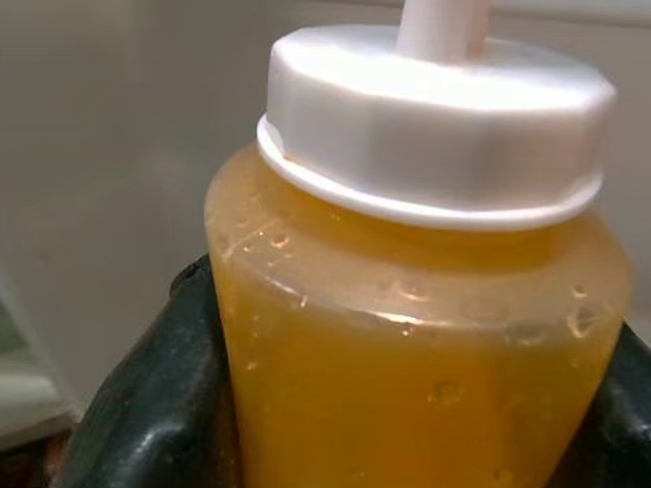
<question>Range to the spot at column 348, row 226?</question>
<answer>6 cm</answer>
<question>the camera and the spot at column 354, row 361 more than 2.7 cm apart? Reply YES or NO.</question>
<answer>YES</answer>
<question>Looking at this photo, what's the depth of the amber squeeze bottle at column 416, row 365?</question>
<answer>5 cm</answer>
<question>Tell me how far it is between the spot at column 332, row 287 and the amber squeeze bottle at column 416, row 365.</question>
<answer>1 cm</answer>
<question>depth from camera for the spot at column 310, row 37</question>
<answer>6 cm</answer>
